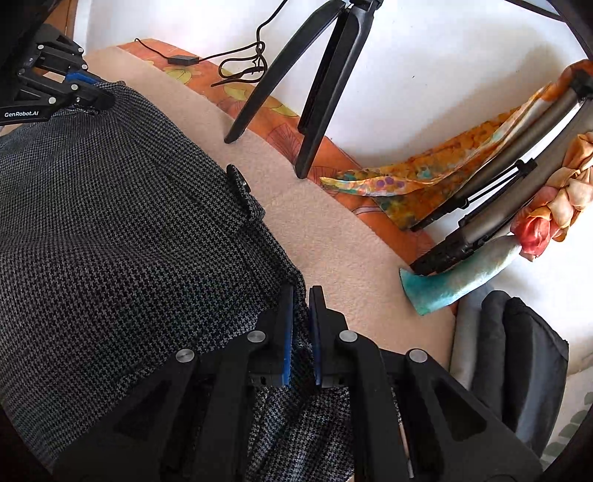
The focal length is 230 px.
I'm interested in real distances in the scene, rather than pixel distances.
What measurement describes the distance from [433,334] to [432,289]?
5.2cm

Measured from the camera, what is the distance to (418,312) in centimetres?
17.1

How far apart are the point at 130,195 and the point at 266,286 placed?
95 millimetres

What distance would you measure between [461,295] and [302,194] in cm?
16.4

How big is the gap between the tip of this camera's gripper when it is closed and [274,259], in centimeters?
2.7

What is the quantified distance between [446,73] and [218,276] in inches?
10.31

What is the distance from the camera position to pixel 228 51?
0.251 metres

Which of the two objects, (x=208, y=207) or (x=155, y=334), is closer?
(x=155, y=334)

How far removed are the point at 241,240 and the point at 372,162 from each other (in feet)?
0.665

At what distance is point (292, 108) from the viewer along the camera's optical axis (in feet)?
0.881

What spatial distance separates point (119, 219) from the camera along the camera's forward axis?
97 mm

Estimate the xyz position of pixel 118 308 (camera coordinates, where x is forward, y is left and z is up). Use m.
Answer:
(0.071, 0.075, -0.031)

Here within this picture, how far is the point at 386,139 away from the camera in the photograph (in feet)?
0.761

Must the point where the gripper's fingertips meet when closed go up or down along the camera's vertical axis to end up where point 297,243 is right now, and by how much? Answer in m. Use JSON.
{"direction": "up", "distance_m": 0.030}

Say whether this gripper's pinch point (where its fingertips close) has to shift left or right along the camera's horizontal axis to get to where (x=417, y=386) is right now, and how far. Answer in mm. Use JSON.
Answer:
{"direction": "right", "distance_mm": 34}

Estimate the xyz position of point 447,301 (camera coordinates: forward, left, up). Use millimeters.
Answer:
(157, -126, -56)

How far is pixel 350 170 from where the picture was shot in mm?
232

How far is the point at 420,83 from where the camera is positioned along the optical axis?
0.171 metres

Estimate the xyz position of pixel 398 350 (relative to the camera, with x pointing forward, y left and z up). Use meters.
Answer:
(0.155, -0.081, -0.093)

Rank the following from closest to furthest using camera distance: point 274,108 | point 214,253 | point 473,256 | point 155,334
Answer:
point 155,334 → point 214,253 → point 473,256 → point 274,108

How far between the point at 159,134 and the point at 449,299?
25.7 cm

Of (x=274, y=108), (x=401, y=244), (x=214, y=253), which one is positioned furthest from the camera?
(x=274, y=108)

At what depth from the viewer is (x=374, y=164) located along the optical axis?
25.7 centimetres

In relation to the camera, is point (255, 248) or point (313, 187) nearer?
point (255, 248)

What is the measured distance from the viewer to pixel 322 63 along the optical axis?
15.5 cm

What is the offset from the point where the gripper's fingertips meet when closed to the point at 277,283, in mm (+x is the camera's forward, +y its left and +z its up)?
(-6, 12, 10)

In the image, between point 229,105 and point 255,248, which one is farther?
point 229,105
